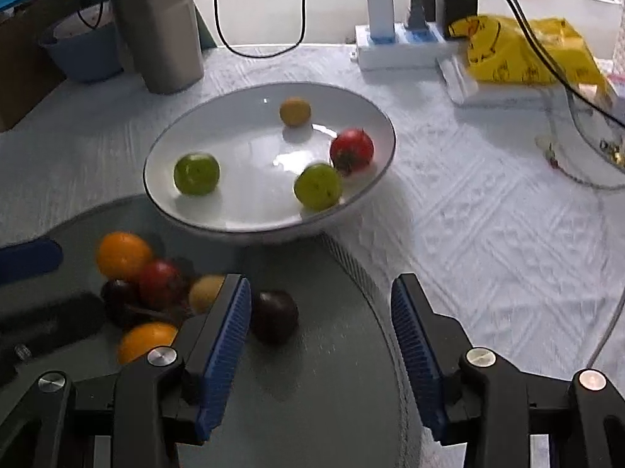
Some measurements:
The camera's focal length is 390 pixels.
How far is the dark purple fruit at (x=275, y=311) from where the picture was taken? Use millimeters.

Maybe 176 mm.

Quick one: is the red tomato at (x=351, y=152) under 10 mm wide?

no

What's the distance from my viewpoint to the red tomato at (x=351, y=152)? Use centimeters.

The red tomato at (x=351, y=152) sits about 24.9 cm away.

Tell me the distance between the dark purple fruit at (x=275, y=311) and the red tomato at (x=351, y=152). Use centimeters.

I'd say 11.6 cm.

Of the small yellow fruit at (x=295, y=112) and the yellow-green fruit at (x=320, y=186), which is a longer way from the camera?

I think the small yellow fruit.

